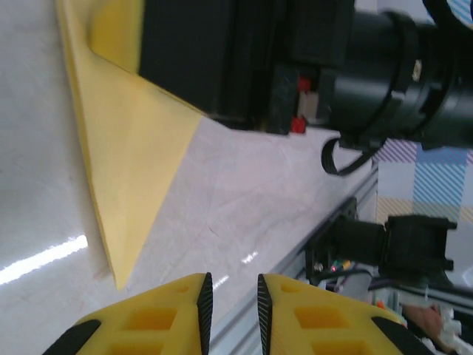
Prompt: What is the distance that the fingertips are from the paper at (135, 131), in centimeters? Roughly is fine. Return JSON.
Response: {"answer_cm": 10}

